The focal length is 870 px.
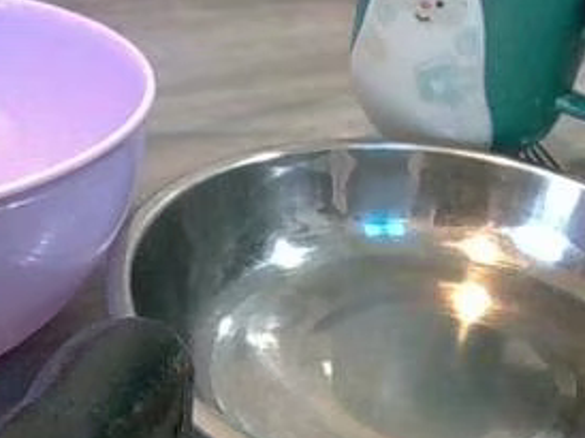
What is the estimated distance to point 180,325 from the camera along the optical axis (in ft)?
0.671

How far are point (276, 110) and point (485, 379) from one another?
7.44 inches

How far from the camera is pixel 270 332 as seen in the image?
220 mm

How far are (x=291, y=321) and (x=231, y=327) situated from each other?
0.057 ft

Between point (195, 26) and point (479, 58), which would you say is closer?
point (479, 58)

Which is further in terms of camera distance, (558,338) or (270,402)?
(558,338)

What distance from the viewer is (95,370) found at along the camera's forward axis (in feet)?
0.272

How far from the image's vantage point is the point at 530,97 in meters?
0.266

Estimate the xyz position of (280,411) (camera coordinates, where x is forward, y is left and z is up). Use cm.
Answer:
(19.7, 0.3, -4.4)

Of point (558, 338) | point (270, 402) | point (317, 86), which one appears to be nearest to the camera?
point (270, 402)

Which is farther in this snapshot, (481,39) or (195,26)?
(195,26)

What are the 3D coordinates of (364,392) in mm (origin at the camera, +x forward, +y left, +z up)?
(210, -17, -43)

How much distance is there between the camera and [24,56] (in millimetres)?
247

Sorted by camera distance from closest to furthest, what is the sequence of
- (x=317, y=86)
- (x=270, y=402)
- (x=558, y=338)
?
(x=270, y=402) < (x=558, y=338) < (x=317, y=86)

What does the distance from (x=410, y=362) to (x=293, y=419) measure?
0.135 ft

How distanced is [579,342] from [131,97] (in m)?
0.134

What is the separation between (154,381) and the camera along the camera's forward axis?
86mm

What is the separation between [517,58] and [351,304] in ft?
0.296

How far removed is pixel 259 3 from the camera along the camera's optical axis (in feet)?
1.700

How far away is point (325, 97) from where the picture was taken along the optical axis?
0.395m

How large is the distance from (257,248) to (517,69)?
9.6 cm

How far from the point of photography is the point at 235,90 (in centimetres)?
39.2

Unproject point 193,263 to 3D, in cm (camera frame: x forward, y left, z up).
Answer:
(21.7, 2.4, -1.1)
